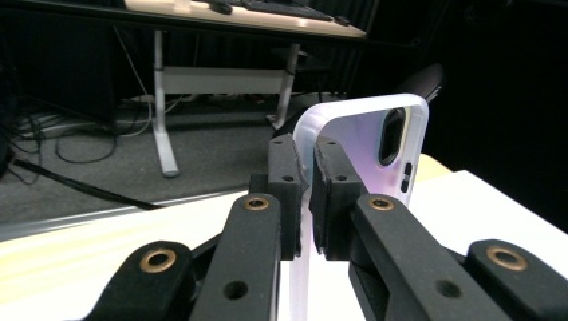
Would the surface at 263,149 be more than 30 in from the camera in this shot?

Yes

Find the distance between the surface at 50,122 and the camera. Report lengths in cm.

151.1

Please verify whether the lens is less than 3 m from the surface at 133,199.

Yes

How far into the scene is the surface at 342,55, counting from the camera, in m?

2.385

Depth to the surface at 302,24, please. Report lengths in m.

1.192

